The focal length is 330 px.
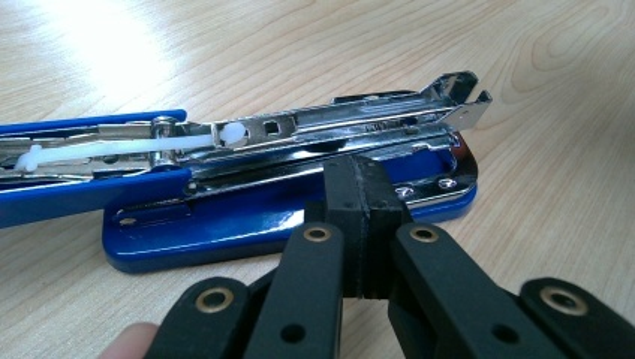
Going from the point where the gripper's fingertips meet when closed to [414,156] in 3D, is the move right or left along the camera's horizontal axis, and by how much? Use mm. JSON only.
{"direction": "right", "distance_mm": 26}

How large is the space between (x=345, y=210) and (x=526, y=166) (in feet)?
0.378

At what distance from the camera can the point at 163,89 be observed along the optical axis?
149 mm

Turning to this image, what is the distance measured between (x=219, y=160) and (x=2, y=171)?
5.3cm

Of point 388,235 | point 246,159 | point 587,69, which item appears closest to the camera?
point 388,235

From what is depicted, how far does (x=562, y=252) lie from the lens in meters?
0.124

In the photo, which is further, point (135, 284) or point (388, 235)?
point (135, 284)

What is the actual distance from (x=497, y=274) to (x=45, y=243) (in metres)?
0.154

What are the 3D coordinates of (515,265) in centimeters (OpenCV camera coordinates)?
(7.3, 3.2, 11.9)

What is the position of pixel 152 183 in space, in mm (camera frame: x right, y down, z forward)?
(-44, 1, 86)

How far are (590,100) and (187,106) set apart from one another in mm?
212

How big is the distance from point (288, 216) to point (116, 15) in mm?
160

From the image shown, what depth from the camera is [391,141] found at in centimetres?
11.2

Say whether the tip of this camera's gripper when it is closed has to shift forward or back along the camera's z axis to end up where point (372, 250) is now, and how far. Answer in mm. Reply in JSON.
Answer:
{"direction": "back", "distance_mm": 36}

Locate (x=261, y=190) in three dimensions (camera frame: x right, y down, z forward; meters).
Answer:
(-0.018, 0.004, 0.106)

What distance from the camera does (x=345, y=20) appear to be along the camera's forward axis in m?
0.198

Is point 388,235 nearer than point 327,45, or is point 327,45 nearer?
point 388,235

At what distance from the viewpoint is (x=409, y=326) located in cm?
6.5

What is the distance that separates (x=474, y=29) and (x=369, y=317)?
0.641ft

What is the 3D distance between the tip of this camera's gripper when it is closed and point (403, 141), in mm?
25

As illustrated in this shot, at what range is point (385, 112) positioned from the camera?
11.3 cm

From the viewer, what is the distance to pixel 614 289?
4.64 inches

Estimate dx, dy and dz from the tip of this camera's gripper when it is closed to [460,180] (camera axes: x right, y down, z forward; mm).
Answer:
(42, -2, 5)

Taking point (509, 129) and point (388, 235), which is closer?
point (388, 235)

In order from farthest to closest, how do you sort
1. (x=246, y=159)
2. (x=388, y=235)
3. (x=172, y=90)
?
1. (x=172, y=90)
2. (x=246, y=159)
3. (x=388, y=235)

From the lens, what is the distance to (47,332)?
91 mm

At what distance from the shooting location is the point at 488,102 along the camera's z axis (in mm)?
110
